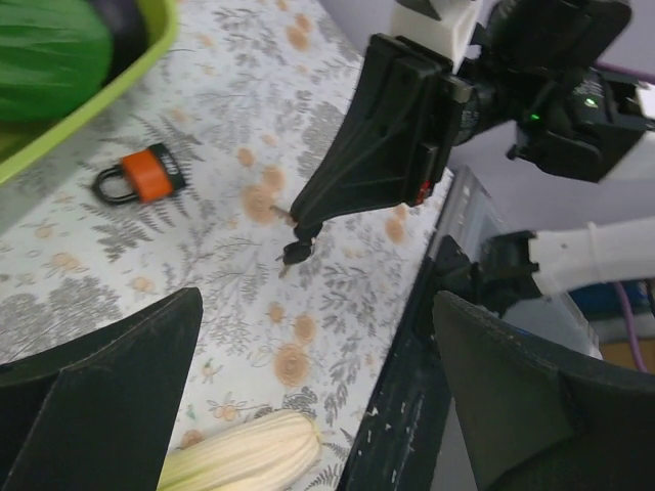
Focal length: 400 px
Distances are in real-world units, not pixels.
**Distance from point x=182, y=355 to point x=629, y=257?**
Around 469 mm, point to point.

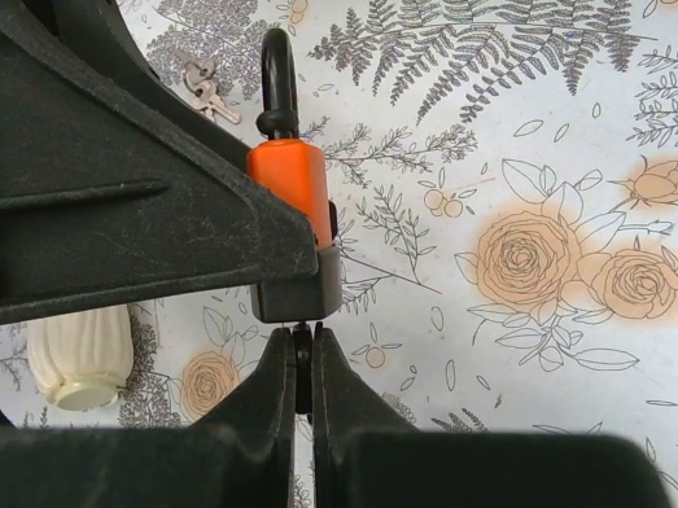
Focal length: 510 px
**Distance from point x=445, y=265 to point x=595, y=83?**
Around 96 mm, point to point.

